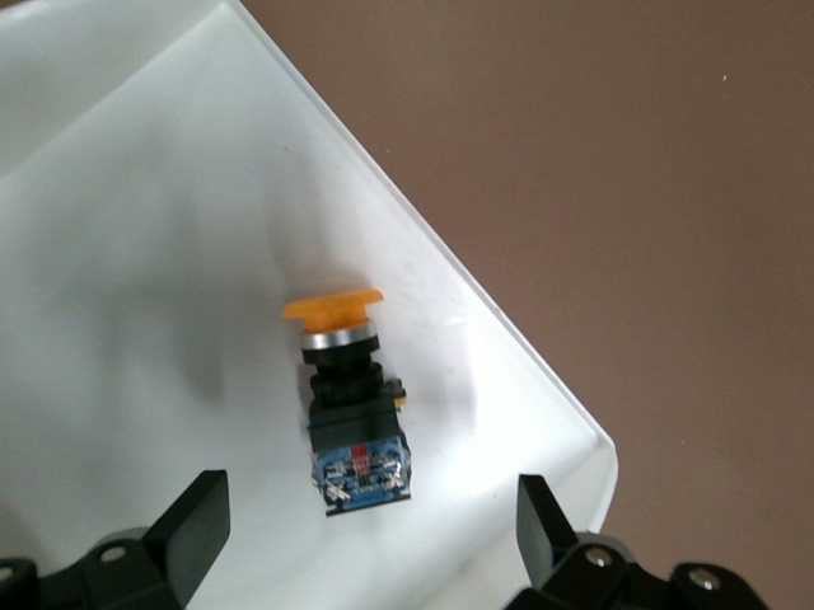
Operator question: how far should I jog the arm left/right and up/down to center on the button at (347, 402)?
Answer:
1.2cm left, 2.1cm up
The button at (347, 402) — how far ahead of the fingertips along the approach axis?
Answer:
2.5cm
